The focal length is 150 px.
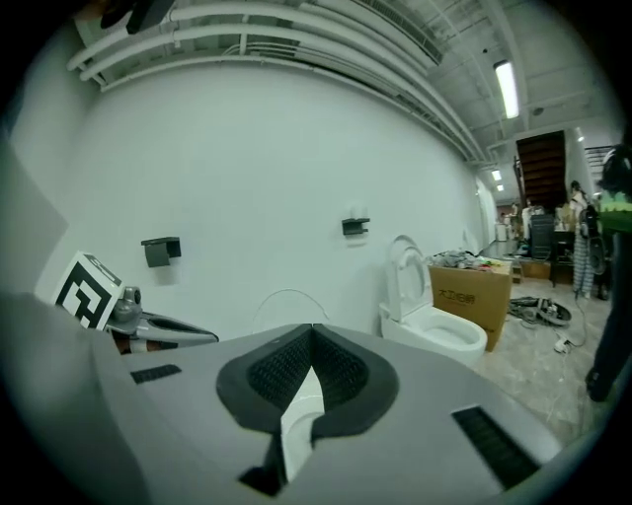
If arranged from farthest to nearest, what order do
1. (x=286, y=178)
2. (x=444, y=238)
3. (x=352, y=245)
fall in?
(x=444, y=238) > (x=352, y=245) > (x=286, y=178)

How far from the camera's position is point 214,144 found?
2.189 ft

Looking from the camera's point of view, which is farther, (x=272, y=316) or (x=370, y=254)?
(x=370, y=254)

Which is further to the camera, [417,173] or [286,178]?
[417,173]

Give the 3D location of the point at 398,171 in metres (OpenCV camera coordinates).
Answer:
(0.789, -0.755, 1.214)

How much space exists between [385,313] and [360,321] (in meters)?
0.222

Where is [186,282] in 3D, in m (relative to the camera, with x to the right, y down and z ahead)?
(-0.693, 0.173, 0.644)

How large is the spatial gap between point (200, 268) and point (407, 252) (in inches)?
48.30

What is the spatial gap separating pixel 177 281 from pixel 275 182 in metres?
0.781

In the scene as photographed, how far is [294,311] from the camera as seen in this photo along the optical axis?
862mm

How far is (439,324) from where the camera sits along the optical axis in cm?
77.7

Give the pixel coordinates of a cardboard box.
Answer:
(473,285)

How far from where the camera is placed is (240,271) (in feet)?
2.473

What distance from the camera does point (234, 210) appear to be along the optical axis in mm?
736

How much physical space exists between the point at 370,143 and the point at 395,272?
43.17 inches

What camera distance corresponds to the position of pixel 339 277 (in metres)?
0.976

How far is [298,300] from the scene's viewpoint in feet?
2.862

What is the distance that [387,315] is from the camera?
0.900m
